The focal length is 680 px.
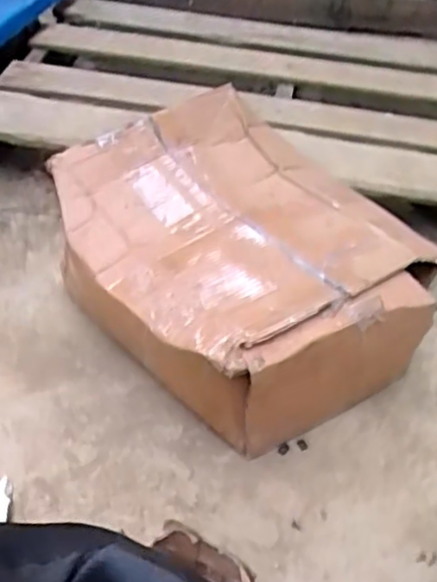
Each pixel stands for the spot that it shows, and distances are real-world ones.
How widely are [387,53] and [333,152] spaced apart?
431 millimetres

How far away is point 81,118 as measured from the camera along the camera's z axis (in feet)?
4.238

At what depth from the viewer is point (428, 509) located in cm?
84.6

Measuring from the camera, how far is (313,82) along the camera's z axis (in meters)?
1.450

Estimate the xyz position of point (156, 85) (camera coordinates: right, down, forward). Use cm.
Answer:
(-12.3, -41.1, 140.3)

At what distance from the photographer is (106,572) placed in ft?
0.565

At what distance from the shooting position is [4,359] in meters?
1.033

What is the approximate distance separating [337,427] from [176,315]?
0.312 metres

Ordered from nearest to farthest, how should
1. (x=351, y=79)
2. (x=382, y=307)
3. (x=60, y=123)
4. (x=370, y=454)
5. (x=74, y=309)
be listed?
(x=382, y=307) → (x=370, y=454) → (x=74, y=309) → (x=60, y=123) → (x=351, y=79)

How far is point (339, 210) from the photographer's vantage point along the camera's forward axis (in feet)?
3.206

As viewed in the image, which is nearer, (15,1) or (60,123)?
(60,123)

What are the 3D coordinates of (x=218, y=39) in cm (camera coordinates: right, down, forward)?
(0.0, -56.0, 156.9)

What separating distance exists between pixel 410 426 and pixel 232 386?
0.313 metres

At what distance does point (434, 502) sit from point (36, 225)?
79.8cm

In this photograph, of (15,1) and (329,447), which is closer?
(329,447)

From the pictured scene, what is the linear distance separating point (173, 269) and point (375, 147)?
58.6 centimetres

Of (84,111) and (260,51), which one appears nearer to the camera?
(84,111)

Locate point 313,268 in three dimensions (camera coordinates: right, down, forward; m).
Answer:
(0.119, -0.027, 0.853)

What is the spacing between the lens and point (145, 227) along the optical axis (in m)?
0.918

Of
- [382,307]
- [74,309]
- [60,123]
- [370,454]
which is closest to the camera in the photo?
[382,307]

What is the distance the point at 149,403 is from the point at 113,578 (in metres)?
0.816

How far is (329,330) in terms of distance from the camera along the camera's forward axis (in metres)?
0.786

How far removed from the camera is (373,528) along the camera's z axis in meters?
0.825
